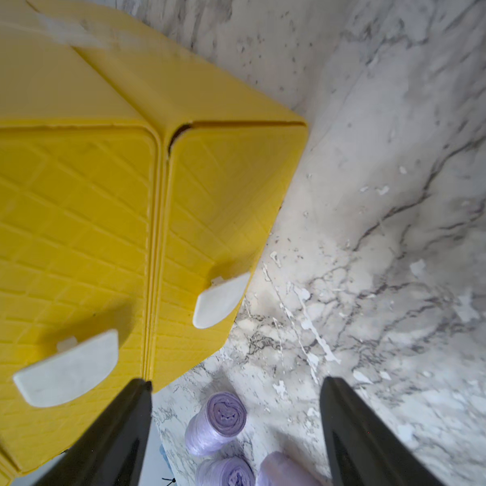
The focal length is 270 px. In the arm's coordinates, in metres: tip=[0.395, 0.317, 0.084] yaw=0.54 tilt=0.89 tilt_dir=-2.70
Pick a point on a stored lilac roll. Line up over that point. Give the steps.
Stored lilac roll: pixel (216, 424)
Going straight down, the gripper lands at: (344, 311)
Offset right in the picture ≈ -0.076 m
Offset up in the picture ≈ -0.139 m
Picture right, in the arm's axes = (cos(yaw), sin(yaw)) = (cos(0.54), sin(0.54)) = (0.858, 0.514)
Picture up, in the arm's axes = (-sin(yaw), cos(yaw)) = (-0.514, 0.858)
Move = offset right · picture right + offset up · picture up = -0.076 · (0.858, 0.514) + (-0.139) · (-0.514, 0.858) = (0.006, -0.158) m
Goal = tip + move = (0.395, 0.317) + (0.006, -0.158) = (0.401, 0.159) m
Length of the move = √(0.006² + (-0.158)²) = 0.158 m
Lined up already (within 0.02 m)? 0.158 ≥ 0.02, so no
